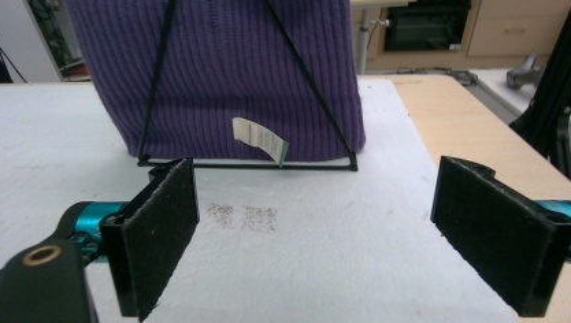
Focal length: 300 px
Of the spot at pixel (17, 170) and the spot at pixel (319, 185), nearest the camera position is the spot at pixel (319, 185).
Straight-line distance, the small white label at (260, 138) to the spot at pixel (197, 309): 5.2 inches.
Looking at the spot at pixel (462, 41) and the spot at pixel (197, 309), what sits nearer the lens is the spot at pixel (197, 309).
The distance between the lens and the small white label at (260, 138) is 9.4 inches.
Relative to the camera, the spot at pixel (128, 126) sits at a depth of 10.0 inches.
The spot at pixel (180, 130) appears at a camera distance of 10.0 inches.
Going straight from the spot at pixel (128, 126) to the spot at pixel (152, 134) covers 0.8 inches.
